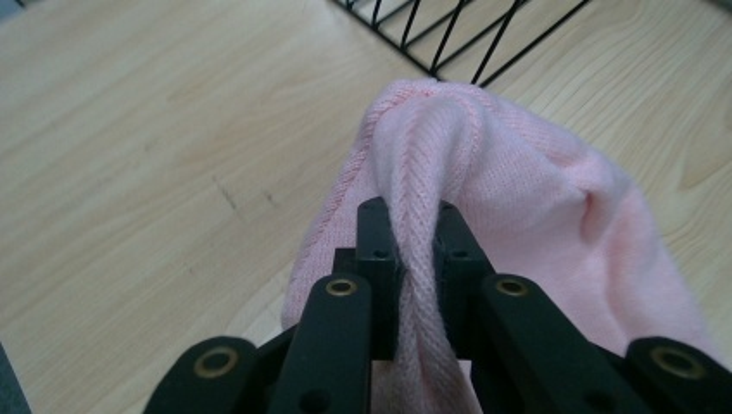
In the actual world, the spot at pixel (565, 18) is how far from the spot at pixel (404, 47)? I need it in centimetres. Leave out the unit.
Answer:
12.1
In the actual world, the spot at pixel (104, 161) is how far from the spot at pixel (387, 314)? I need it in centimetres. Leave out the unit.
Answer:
26.3
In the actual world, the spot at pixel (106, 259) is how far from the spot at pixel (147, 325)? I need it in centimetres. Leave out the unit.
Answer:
5.3
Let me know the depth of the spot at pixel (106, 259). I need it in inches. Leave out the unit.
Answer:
9.1
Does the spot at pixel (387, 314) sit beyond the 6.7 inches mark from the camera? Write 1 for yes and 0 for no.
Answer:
0
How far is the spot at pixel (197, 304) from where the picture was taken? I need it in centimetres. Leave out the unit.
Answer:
21.6
